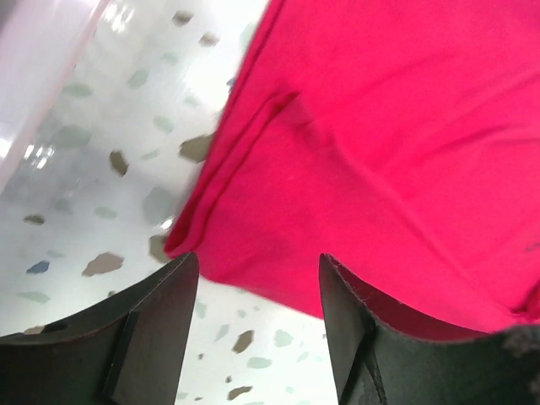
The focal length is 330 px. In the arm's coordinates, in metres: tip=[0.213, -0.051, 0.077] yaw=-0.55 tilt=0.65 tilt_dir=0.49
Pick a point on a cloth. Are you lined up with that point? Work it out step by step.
Cloth: at (375, 145)
Going straight down, the gripper lands at: (222, 215)
Offset right in the image ≈ 0.113 m
Offset up in the image ≈ 0.040 m
Image right, in the arm's axes = (cos(yaw), sin(yaw)) = (cos(-0.55), sin(-0.55)) = (0.853, -0.523)
Image up, in the arm's axes = (-sin(yaw), cos(yaw)) = (0.523, 0.853)
Move = offset right * image right + offset up * image up = 0.113 * (0.853, -0.523) + 0.040 * (0.523, 0.853) = (0.117, -0.025) m
Target = tip + move = (0.213, -0.051) + (0.117, -0.025) = (0.330, -0.076) m
Length of the move = sqrt(0.117^2 + (-0.025)^2) = 0.120 m
Lined up (within 0.02 m)? 0.120 >= 0.02, so no
